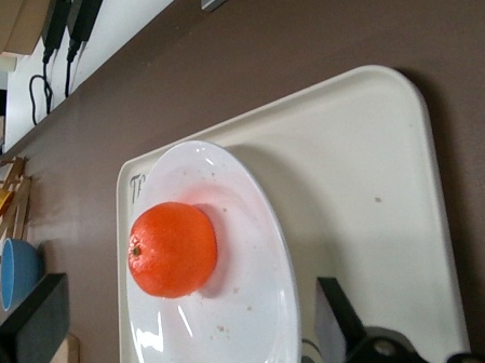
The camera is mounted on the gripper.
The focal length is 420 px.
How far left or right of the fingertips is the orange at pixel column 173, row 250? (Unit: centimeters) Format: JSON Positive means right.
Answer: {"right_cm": -2.3}
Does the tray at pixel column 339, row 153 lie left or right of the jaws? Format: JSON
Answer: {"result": "right"}
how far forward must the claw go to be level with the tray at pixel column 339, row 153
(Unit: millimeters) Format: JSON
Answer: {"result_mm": 87}
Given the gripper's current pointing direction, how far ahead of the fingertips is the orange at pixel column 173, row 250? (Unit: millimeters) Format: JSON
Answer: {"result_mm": 128}
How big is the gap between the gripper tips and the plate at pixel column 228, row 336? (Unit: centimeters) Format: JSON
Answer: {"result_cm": 18.4}
